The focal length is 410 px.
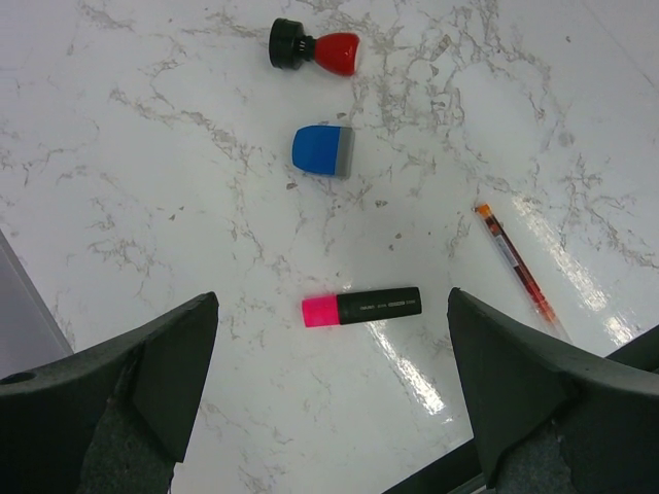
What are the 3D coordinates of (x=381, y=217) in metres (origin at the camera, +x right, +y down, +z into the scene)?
(0.042, -0.028, 0.367)

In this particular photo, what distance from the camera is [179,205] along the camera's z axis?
15.74 inches

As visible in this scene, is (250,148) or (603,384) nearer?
(603,384)

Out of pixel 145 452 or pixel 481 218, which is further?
pixel 481 218

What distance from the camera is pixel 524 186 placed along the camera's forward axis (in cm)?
34.6

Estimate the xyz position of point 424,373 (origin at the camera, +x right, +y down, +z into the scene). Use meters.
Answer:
(0.080, 0.111, 0.360)

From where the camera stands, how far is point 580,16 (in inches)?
13.35

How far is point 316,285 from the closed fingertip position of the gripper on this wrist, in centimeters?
22.8

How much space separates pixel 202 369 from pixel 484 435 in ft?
0.29

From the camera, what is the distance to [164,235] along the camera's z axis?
0.40 metres

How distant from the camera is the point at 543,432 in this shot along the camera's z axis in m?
0.08

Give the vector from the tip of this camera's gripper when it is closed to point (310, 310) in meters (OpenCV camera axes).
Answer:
(-0.021, 0.037, 0.213)

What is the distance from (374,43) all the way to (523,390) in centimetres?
35.6

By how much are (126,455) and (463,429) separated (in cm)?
33.4

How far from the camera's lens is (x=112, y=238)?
41.2cm

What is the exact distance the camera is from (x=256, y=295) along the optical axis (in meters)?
0.39

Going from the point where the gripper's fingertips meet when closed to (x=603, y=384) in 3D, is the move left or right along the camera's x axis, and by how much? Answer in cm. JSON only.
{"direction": "right", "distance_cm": 4.4}

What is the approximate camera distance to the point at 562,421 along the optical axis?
0.241 ft

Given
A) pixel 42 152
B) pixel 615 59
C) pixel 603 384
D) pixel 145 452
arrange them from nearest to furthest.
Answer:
1. pixel 603 384
2. pixel 145 452
3. pixel 615 59
4. pixel 42 152

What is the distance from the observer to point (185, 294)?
398mm

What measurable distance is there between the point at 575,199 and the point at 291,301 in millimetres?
264

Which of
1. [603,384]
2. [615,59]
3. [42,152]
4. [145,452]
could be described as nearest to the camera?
[603,384]

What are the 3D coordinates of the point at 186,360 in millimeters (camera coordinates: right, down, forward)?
(-44, 33, 118)

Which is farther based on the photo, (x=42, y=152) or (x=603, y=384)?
(x=42, y=152)

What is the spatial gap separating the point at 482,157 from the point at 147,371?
0.33m

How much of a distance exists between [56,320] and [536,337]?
47.7cm

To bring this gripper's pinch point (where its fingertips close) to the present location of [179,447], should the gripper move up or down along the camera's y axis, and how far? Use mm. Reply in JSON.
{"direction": "down", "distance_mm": 38}
